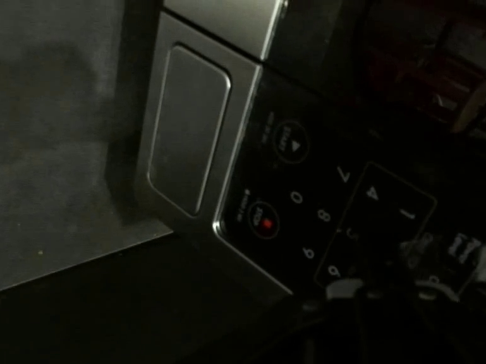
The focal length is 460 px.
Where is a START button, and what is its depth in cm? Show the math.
Pixel: (291, 142)
Endpoints: (287, 121), (295, 164)
Apparent size = √((295 − 287)² + (164 − 121)²) = 44 px
True size ≈ 1.7 cm
Depth = focal length × true size ÷ apparent size = 460 × 1.7 ÷ 44 = 17.8 cm
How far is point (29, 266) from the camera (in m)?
0.26
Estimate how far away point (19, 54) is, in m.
0.19
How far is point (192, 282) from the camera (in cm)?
31.9
